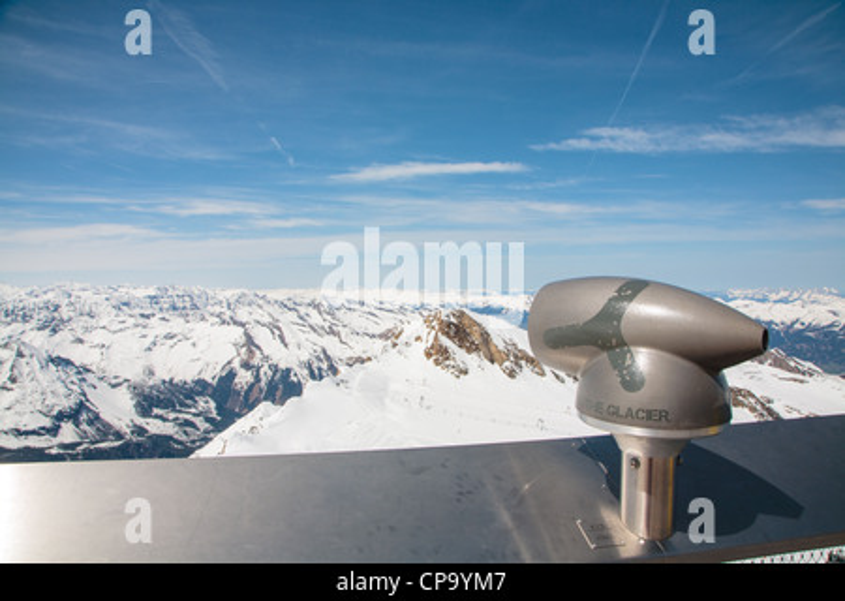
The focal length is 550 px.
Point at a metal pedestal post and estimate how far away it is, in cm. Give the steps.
Position in the image: (648, 485)
Edge pixels: (648, 438), (648, 539)
Size in pixels = 539 - 438 = 101 px
Real size: about 14.2 cm
Distance from the camera = focal length * real size / size in pixels = 550 * 14.2 / 101 = 77.3 cm
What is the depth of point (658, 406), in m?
0.722
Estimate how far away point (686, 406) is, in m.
0.718
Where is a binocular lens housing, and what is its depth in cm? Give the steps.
Position in the image: (645, 374)
Edge pixels: (609, 278), (671, 532)
Size in pixels = sqrt((671 - 609)^2 + (532 - 278)^2) = 261 px
Real size: about 35.6 cm
Distance from the camera = focal length * real size / size in pixels = 550 * 35.6 / 261 = 75.0 cm
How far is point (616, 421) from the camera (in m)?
0.737
